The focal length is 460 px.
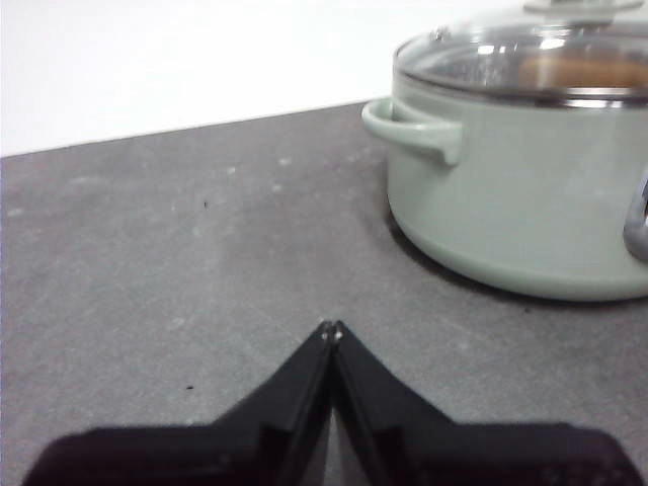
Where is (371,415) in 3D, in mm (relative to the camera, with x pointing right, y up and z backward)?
(7, -30, -81)

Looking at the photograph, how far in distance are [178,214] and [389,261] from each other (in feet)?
0.754

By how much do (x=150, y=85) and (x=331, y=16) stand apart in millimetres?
285

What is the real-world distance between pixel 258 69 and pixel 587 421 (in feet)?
2.074

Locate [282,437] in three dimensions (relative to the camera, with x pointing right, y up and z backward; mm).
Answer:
(-7, -29, -68)

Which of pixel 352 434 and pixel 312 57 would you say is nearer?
pixel 352 434

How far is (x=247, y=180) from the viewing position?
521mm

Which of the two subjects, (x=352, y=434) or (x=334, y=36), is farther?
(x=334, y=36)

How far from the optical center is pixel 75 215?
0.485m

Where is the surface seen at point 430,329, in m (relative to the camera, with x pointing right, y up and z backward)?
(0.064, -0.056, -0.298)

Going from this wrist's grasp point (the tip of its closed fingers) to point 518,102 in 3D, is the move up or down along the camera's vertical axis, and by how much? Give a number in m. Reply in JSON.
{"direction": "up", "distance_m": 0.099}

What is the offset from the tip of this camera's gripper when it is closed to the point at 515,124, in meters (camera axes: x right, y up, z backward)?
(0.096, 0.089, -0.108)

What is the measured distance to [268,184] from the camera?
508 mm

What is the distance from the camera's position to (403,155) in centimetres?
30.4

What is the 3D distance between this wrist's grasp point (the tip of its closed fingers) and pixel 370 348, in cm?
16.3

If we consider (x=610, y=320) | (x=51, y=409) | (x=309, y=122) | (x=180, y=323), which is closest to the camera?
(x=51, y=409)

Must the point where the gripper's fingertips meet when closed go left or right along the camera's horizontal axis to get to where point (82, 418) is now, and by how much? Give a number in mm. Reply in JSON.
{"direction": "left", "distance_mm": 141}

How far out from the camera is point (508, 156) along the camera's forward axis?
0.250 metres

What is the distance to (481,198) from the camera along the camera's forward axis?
0.271 m

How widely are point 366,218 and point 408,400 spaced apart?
343 mm

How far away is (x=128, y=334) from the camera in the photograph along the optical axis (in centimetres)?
31.9

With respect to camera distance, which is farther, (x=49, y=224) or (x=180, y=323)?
(x=49, y=224)

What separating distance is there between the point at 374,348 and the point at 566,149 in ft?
0.513

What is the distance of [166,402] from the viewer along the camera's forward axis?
267 mm

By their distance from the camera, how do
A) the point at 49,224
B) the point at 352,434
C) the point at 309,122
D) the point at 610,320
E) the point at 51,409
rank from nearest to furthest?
1. the point at 352,434
2. the point at 51,409
3. the point at 610,320
4. the point at 49,224
5. the point at 309,122

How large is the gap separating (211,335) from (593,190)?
0.246 metres

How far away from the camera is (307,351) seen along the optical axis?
109mm
